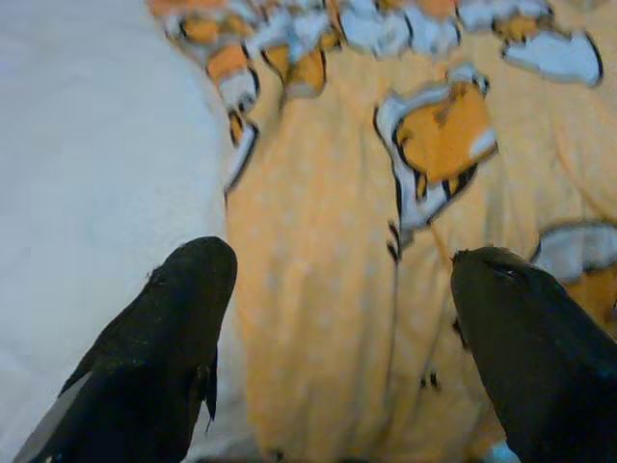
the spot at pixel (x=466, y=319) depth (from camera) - 9.6 cm
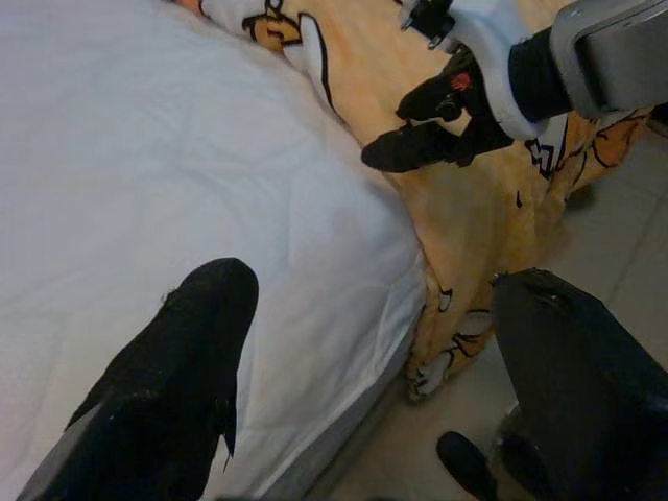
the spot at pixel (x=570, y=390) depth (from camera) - 7.0 cm
